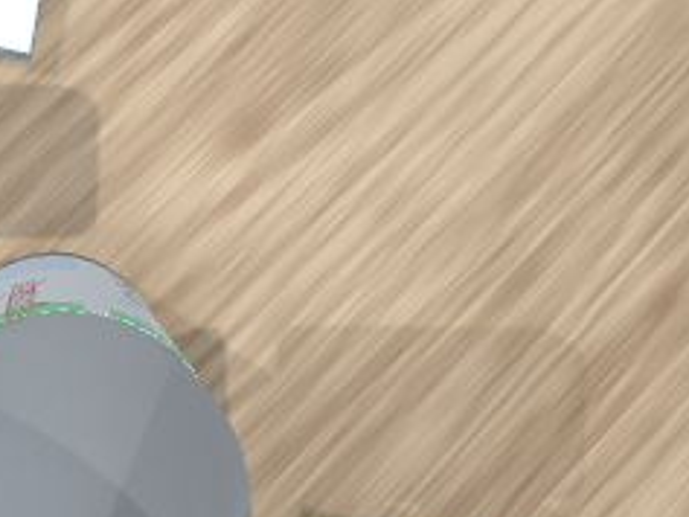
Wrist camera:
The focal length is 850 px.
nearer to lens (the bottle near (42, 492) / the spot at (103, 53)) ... the bottle near (42, 492)
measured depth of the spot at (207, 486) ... 13 centimeters
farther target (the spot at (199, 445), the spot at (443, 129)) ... the spot at (443, 129)
